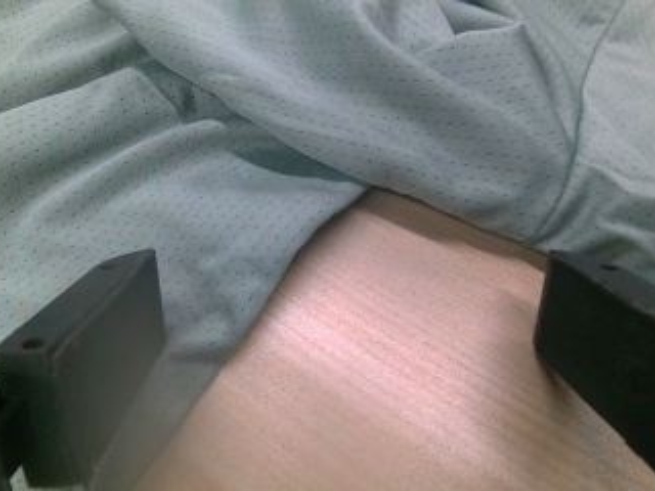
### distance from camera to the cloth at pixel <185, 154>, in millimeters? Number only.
123

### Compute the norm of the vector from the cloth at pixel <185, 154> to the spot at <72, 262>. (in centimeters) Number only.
4.4

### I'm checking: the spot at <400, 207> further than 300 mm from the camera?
No

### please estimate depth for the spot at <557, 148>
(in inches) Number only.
5.2

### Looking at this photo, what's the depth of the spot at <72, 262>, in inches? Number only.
3.8

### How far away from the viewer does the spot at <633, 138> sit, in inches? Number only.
5.4

